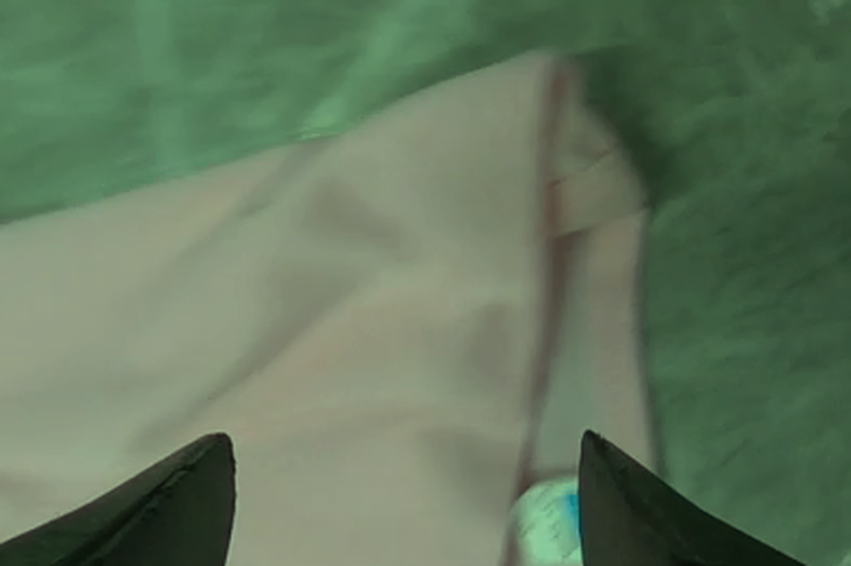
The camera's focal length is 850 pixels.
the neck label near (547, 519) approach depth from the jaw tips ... 35 millimetres
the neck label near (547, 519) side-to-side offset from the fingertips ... right 37 millimetres
